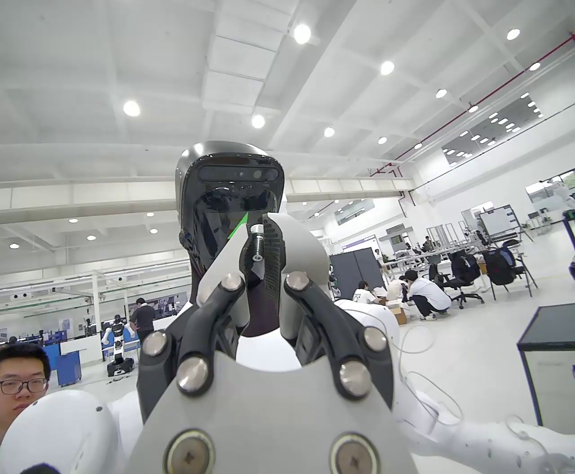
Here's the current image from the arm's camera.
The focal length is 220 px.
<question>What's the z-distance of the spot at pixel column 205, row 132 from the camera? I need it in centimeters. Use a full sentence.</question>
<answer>The spot at pixel column 205, row 132 lies at roughly 451.1 cm from the camera.</answer>
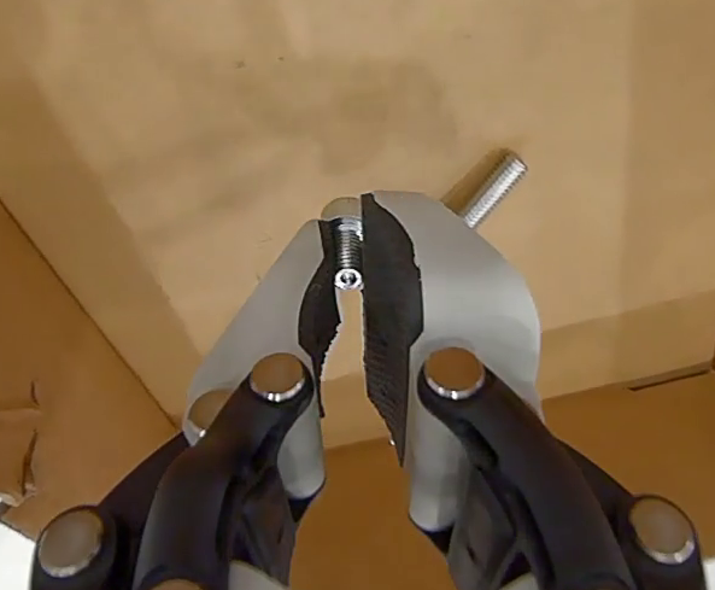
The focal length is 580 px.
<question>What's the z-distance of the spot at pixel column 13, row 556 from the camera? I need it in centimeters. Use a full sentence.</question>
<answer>The spot at pixel column 13, row 556 lies at roughly 29.3 cm from the camera.</answer>
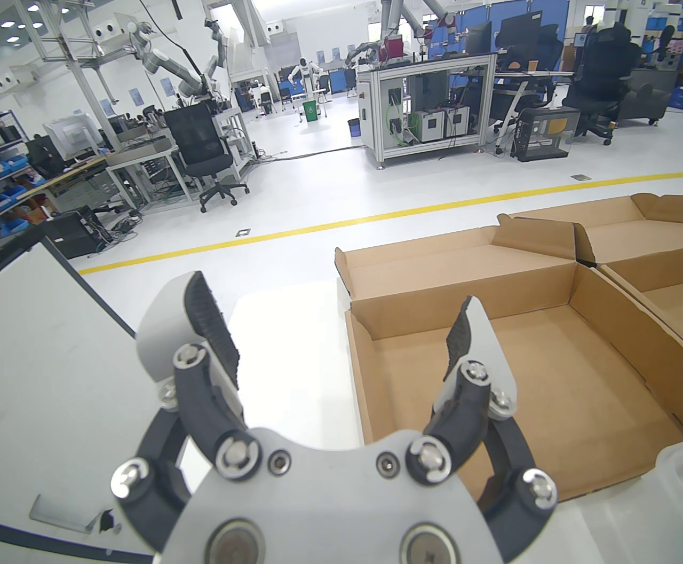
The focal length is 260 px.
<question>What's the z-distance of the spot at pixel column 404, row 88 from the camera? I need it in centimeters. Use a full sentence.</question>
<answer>The spot at pixel column 404, row 88 lies at roughly 280.6 cm from the camera.</answer>
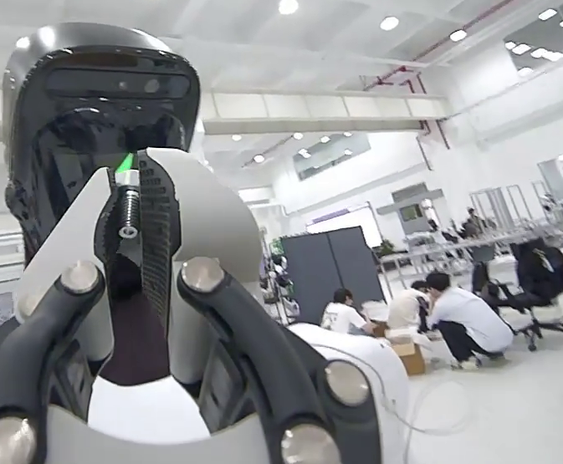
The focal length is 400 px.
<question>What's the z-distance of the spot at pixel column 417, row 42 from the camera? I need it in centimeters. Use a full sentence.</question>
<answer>The spot at pixel column 417, row 42 lies at roughly 703.6 cm from the camera.</answer>
